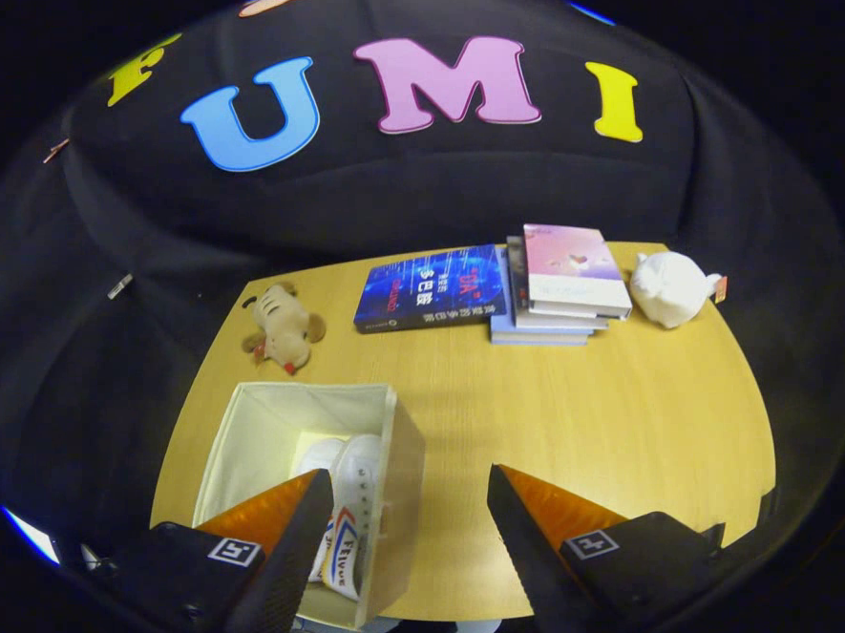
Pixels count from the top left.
Q: Suppose the picture is mirrored left-to-right. Is the white plush toy at (x=672, y=284) then to the left or right of the blue book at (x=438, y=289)?
(A) right
(B) left
A: B
Q: Would the centre of the photo get closer to the small plush toy at (x=294, y=327) if the small plush toy at (x=294, y=327) were nudged slightly rightward?
(A) no
(B) yes
A: B
Q: To set a block down between the blue book and the white plush toy at (x=672, y=284) in the image, which side of the blue book should it go on, left or right?
(A) left
(B) right
A: B
